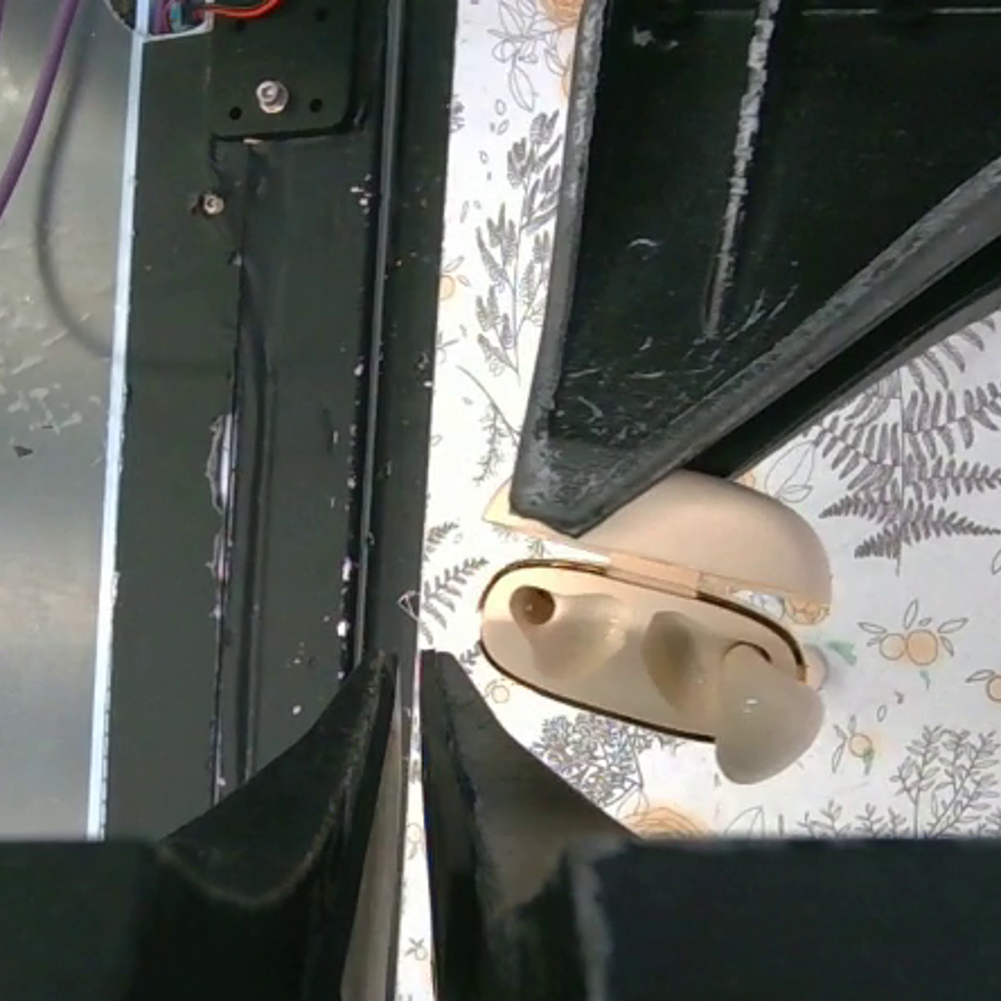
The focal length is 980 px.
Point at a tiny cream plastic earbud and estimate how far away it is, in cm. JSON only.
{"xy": [767, 720], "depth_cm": 14.6}
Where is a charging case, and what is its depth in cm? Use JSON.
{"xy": [614, 630], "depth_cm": 15.5}
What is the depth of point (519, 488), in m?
0.143
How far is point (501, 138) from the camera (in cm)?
41.1
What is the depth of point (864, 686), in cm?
36.6
